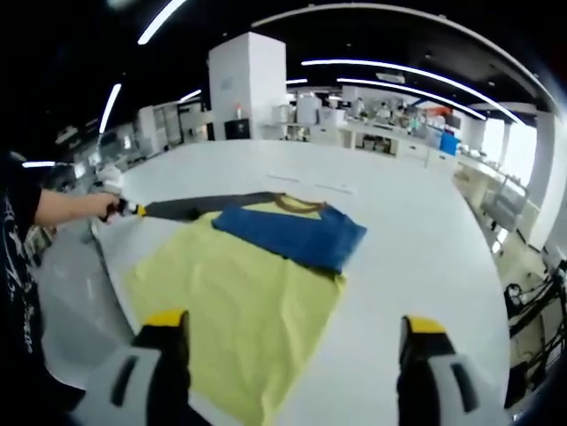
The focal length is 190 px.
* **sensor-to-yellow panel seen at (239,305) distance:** 24.0 cm
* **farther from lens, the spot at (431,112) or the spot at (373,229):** the spot at (431,112)
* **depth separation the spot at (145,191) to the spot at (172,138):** 361.2 cm
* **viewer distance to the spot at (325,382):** 15.3 cm
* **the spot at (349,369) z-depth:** 16.3 cm
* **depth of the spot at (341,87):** 478.3 cm
